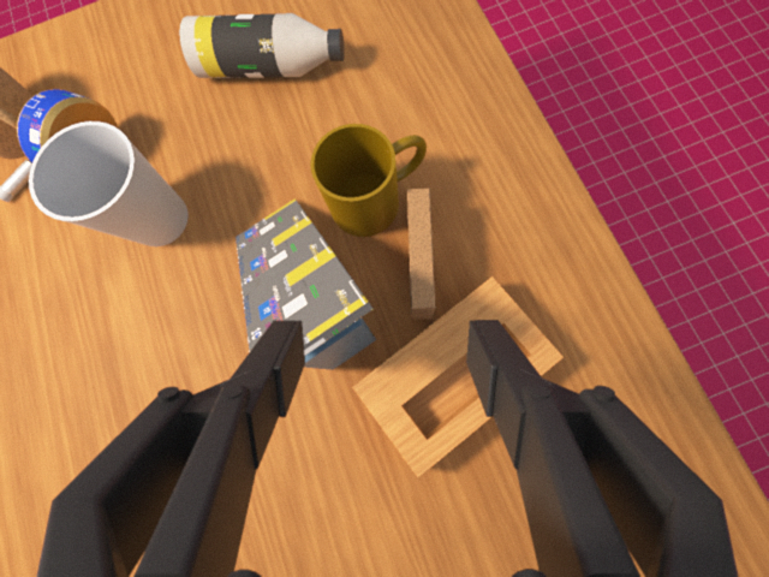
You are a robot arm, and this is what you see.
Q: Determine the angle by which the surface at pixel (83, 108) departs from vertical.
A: 1 degree
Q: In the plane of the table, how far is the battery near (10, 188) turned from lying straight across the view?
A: 54 degrees
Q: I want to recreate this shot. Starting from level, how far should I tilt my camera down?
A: 77 degrees
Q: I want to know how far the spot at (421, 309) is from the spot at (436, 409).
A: 9.5 centimeters
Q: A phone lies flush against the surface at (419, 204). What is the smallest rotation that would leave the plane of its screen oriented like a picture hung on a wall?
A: 90 degrees
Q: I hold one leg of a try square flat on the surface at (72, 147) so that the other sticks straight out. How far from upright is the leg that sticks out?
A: 83 degrees
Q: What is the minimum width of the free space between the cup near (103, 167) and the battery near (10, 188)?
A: 12.5 centimeters
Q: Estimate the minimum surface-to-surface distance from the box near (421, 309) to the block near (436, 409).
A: 0.7 centimeters
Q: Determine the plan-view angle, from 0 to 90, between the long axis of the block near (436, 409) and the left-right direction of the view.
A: 38 degrees
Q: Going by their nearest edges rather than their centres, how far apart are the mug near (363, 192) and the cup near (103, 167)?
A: 14.2 centimeters
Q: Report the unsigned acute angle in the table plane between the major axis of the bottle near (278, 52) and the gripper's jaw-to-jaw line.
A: 2 degrees
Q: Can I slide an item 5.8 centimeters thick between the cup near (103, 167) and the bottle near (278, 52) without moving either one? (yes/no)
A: yes
